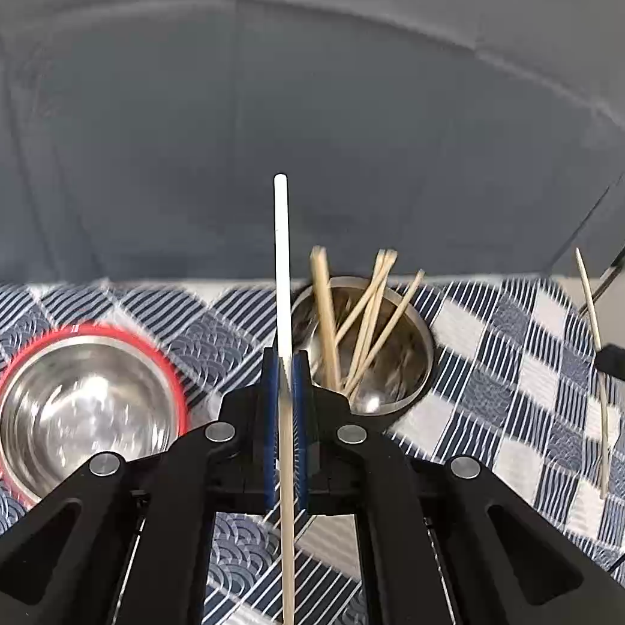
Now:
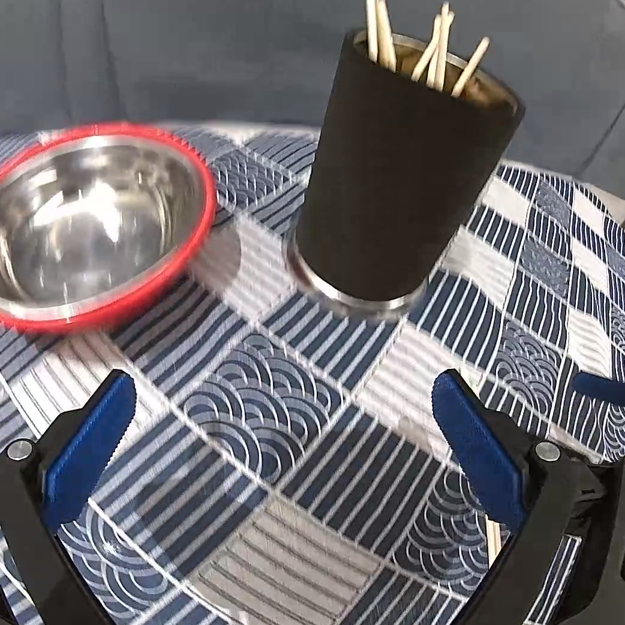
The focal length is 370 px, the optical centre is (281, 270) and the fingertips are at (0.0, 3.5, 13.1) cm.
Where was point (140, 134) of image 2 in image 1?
[115, 335]
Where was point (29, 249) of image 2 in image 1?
[46, 432]
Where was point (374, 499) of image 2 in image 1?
[309, 603]
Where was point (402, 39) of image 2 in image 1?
[343, 279]
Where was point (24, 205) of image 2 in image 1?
[36, 395]
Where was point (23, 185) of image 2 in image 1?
[32, 378]
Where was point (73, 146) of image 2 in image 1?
[65, 344]
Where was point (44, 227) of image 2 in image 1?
[55, 412]
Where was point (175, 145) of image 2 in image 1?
[144, 349]
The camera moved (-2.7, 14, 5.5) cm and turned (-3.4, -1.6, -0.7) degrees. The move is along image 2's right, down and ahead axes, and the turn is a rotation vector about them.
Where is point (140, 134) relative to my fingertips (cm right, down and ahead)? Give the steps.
Same point in image 1: (115, 335)
Lens distortion: too large to triangulate
Depth ≈ 24.9 cm
Right of the camera ≈ -10.5 cm
Down from the camera ≈ -10.2 cm
Offset = (right, down, depth) − fingertips = (-10.5, -10.2, 24.9) − (0.0, 3.5, 13.1) = (-10.5, -13.7, 11.8) cm
Is that point where the fingertips would close? no
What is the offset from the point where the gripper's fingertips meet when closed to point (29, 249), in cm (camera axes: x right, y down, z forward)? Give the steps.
Same point in image 1: (46, 432)
Lens distortion: too large to triangulate
Depth ≈ 21.3 cm
Right of the camera ≈ -17.5 cm
Down from the camera ≈ -1.4 cm
Offset = (right, down, depth) − fingertips = (-17.5, -1.4, 21.3) − (0.0, 3.5, 13.1) = (-17.5, -4.9, 8.2) cm
Is that point where the fingertips would close? no
